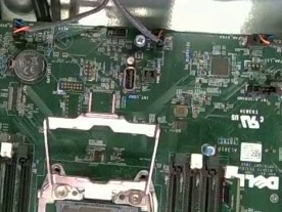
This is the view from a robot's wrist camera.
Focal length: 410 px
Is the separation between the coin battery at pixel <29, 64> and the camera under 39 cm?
Yep

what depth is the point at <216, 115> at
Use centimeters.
About 26.6 cm

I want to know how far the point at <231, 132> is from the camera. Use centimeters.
About 26.6 cm

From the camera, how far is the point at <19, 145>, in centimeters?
About 23.9 cm

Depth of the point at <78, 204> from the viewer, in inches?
About 10.0 in

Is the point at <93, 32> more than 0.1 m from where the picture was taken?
Yep

